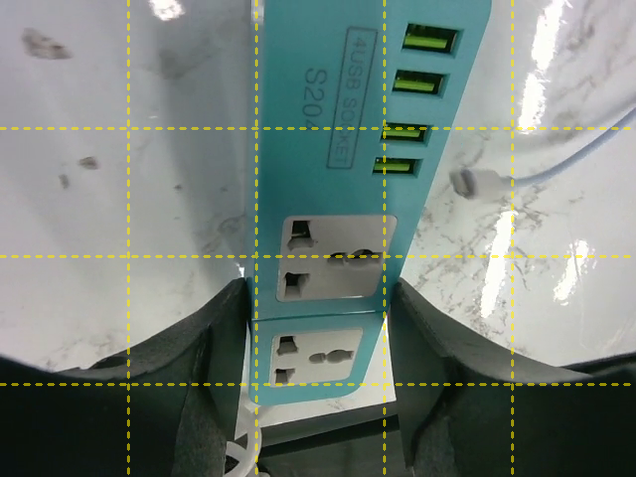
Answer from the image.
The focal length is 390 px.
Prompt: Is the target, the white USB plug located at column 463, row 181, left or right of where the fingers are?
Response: The white USB plug located at column 463, row 181? right.

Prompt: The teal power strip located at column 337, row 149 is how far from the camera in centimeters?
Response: Its depth is about 9.5 cm.

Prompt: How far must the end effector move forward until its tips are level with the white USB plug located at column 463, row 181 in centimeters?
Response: That'd be 3.1 cm.

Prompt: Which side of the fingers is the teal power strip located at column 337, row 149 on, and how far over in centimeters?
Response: About 0.5 cm to the right.

